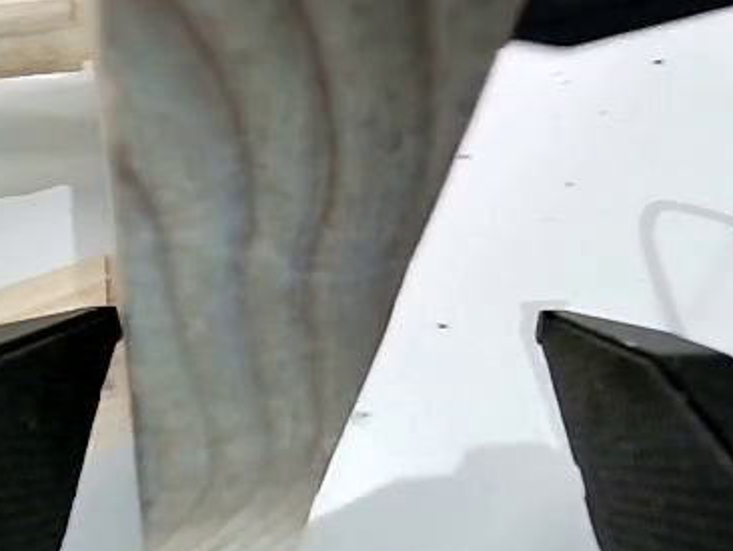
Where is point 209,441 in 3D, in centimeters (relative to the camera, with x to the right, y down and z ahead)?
(-2.2, 2.3, 8.3)

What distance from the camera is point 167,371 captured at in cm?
7.6

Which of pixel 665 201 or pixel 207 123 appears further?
pixel 665 201

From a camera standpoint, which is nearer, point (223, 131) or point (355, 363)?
point (223, 131)

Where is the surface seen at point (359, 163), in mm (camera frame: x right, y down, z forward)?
(-1, -11, 62)

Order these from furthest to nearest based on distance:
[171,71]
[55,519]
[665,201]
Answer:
[665,201] → [55,519] → [171,71]

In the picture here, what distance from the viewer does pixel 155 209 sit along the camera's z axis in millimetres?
60

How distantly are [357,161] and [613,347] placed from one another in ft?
0.138

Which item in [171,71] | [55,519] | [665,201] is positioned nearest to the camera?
[171,71]

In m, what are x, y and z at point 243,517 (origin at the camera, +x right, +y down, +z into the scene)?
(-0.020, 0.038, 0.094)

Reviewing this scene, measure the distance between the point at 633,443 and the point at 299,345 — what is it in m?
0.042

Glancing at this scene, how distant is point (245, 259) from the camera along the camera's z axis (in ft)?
0.223

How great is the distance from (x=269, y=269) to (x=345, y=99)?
2.2 centimetres

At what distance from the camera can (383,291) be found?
0.075 meters

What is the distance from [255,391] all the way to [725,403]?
0.177 feet

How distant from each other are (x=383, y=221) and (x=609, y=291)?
0.466 feet

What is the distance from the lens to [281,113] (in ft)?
0.187

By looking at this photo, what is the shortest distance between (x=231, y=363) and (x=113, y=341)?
0.021m

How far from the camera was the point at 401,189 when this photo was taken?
66 millimetres

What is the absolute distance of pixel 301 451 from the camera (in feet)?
0.288

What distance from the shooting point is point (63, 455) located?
0.074 meters

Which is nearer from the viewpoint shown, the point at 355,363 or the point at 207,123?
the point at 207,123

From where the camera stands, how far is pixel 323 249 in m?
0.069
